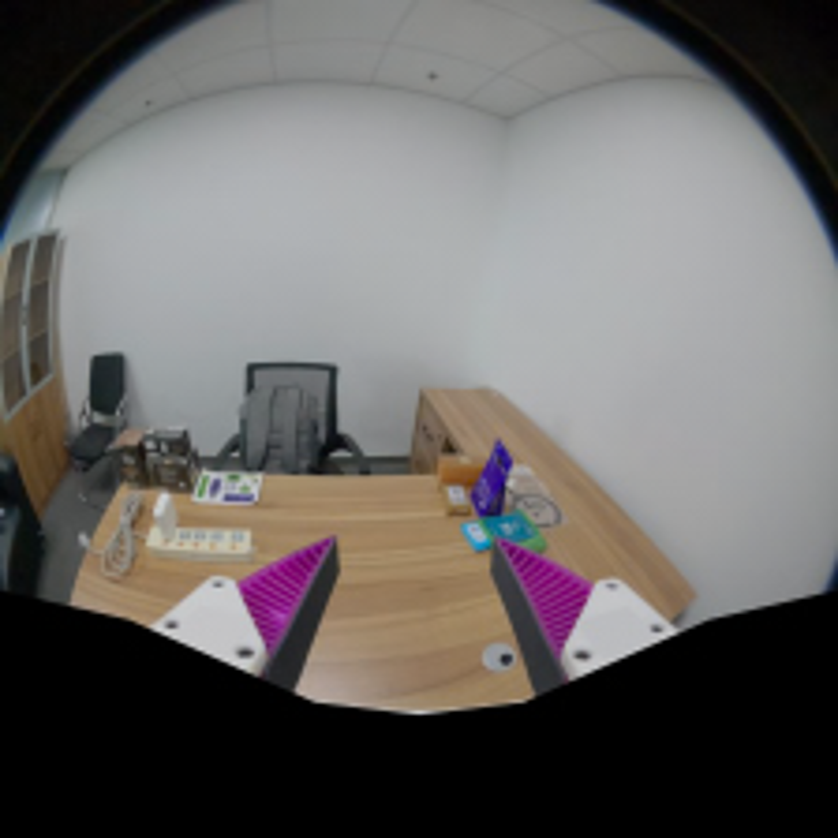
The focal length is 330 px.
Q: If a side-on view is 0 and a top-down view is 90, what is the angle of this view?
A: 25°
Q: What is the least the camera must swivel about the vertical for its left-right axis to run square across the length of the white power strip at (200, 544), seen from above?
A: 68°
